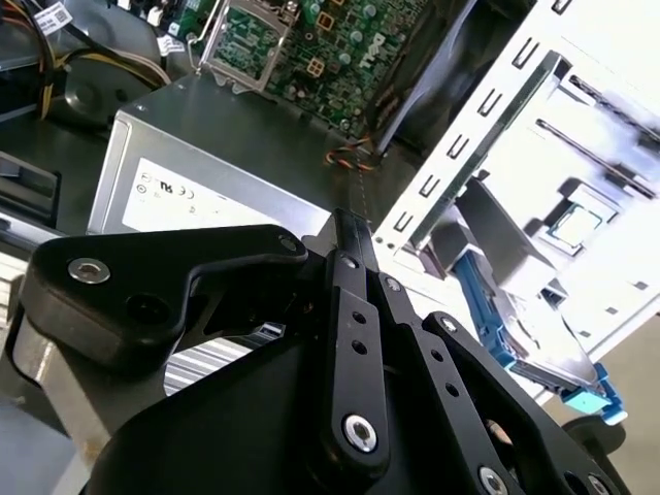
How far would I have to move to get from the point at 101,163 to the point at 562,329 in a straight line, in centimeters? approx. 41.4 cm
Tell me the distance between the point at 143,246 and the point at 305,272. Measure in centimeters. approx. 4.1 cm
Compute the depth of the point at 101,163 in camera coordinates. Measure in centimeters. approx. 33.5 cm
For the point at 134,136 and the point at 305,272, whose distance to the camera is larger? the point at 134,136
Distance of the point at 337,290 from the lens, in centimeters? approx. 9.8 cm
